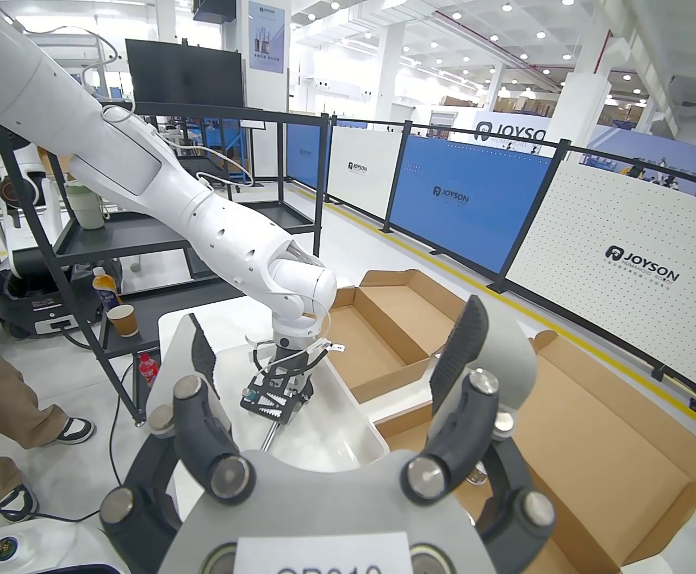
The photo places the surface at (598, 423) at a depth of 16.1 inches.
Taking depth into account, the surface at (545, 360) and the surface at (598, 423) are 5.2 inches apart.
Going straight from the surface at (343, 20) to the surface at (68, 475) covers 199.0 inches.
